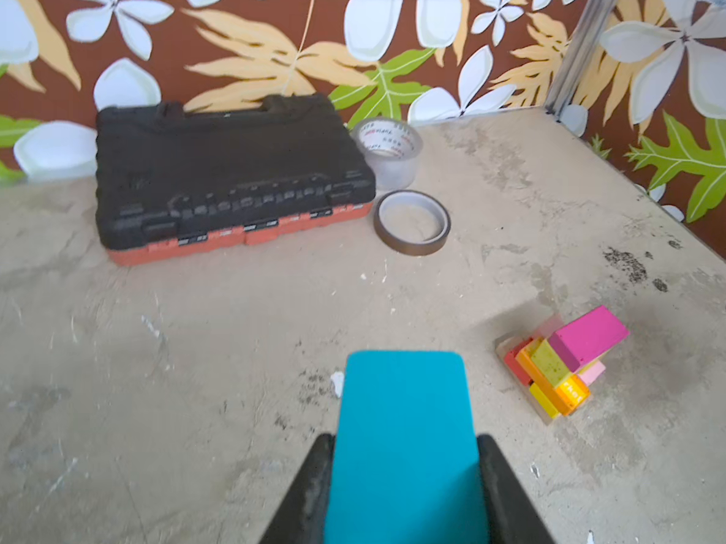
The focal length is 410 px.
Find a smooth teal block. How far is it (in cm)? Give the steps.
Pixel: (408, 518)
Edge pixels: (331, 475), (479, 475)
Size in the image = 479 − 331 = 148 px
Actual size ≈ 2.9 cm
Depth = focal length × actual size / size in the image = 410 × 2.9 / 148 = 8.0 cm
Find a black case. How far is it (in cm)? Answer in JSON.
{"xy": [192, 174], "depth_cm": 40.6}
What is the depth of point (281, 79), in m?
0.543
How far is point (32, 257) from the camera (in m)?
0.379
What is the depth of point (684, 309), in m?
0.492
